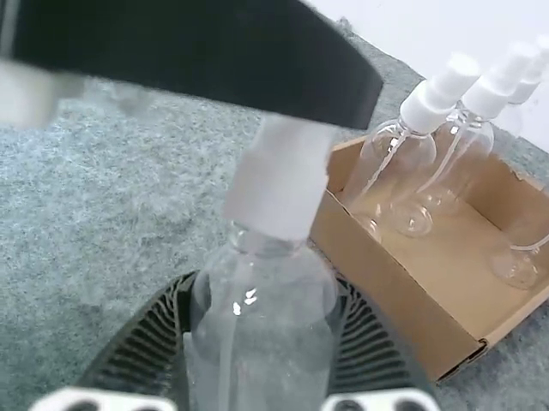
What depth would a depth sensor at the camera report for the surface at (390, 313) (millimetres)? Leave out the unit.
235
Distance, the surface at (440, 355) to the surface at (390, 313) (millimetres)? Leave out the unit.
35
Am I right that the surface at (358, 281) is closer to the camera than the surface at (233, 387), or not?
no
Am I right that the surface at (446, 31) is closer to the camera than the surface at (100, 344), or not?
no
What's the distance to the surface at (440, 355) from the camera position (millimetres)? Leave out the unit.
210
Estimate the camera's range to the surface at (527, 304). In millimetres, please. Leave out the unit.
209
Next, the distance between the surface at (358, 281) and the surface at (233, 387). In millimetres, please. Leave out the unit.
160
